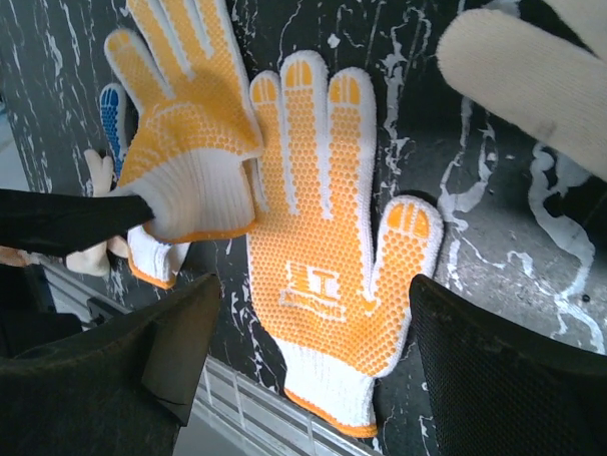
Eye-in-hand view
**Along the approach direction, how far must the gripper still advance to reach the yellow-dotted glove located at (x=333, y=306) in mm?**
Approximately 39 mm

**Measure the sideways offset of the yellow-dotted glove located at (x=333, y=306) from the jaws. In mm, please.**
10 mm to the right

